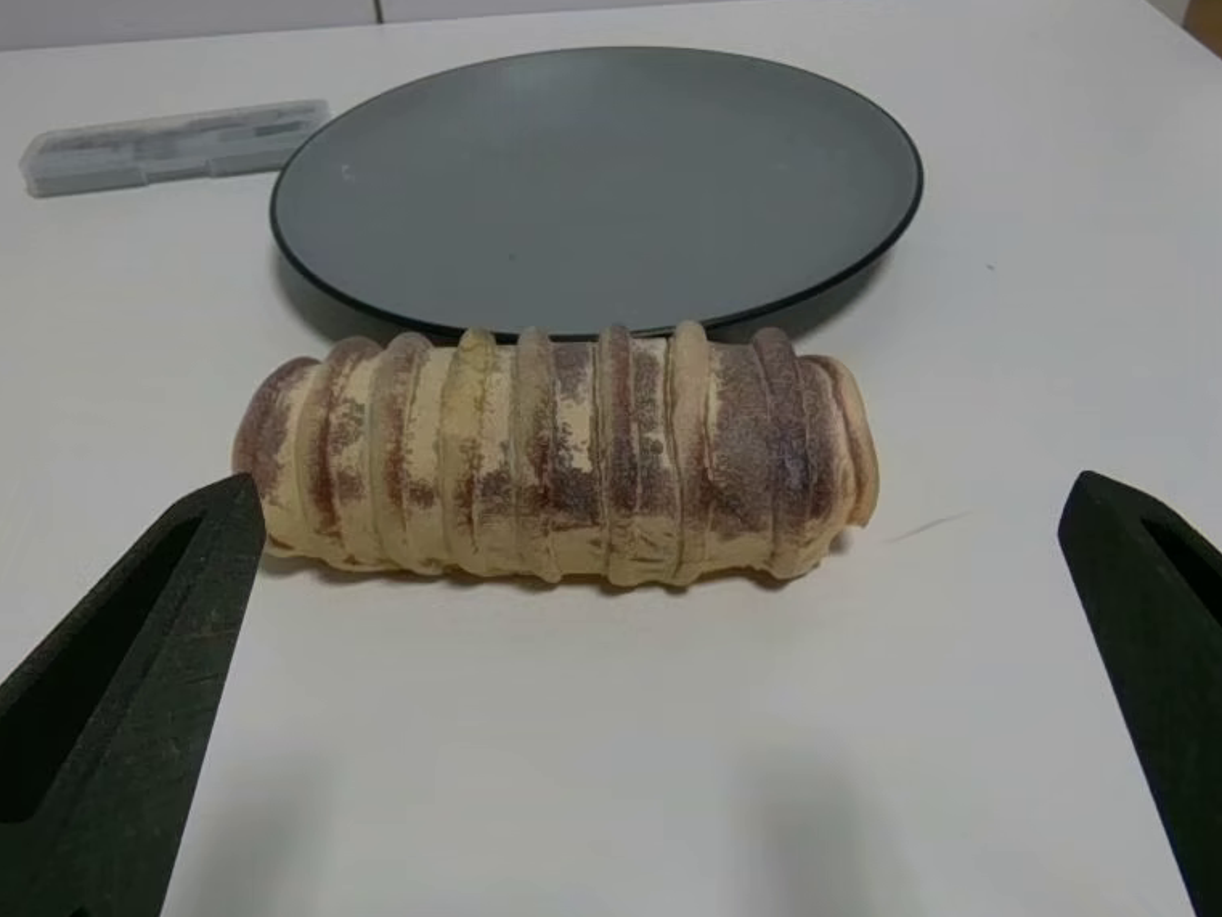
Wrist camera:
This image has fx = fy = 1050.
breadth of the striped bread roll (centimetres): 5.8
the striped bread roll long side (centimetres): 15.0
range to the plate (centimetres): 38.9
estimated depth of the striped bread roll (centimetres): 23.3
